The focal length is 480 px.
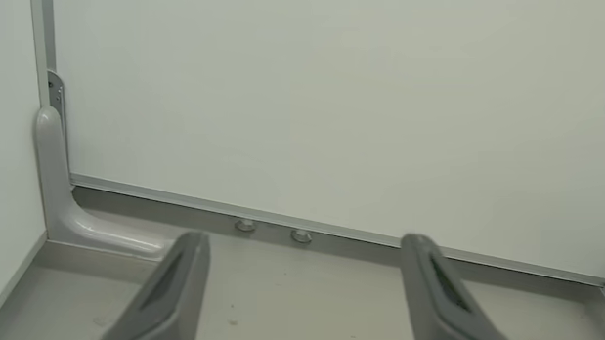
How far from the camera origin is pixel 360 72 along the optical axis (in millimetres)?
642

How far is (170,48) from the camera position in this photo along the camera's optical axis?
2.037 feet

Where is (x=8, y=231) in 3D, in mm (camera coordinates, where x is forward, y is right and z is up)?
(499, -318, -65)

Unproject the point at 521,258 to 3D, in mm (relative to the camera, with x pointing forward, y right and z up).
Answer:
(812, 375, -152)

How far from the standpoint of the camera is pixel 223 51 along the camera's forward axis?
62.4cm

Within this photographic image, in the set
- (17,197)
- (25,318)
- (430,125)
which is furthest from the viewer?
(430,125)

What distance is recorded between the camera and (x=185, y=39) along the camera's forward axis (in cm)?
61.6

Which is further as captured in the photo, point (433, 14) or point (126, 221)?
point (126, 221)

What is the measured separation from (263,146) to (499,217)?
1.297 feet

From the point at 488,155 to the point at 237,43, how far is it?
1.277 ft

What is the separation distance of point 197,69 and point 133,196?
0.239 metres

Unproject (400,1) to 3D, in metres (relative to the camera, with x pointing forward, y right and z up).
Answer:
(0.597, 0.117, 0.201)

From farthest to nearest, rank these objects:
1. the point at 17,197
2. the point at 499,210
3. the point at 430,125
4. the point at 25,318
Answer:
the point at 499,210
the point at 430,125
the point at 25,318
the point at 17,197

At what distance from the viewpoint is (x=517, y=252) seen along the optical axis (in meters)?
0.805

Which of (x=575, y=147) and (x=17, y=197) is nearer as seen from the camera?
(x=17, y=197)

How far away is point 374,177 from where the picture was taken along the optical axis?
0.726 meters

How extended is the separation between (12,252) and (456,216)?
2.050ft

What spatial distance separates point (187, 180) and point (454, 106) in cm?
40.0

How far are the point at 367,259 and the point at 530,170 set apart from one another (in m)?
0.302

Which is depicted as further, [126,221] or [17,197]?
[126,221]

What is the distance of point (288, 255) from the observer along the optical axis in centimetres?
80.8

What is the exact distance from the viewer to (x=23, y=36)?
0.472 metres

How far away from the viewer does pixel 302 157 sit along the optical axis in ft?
2.318
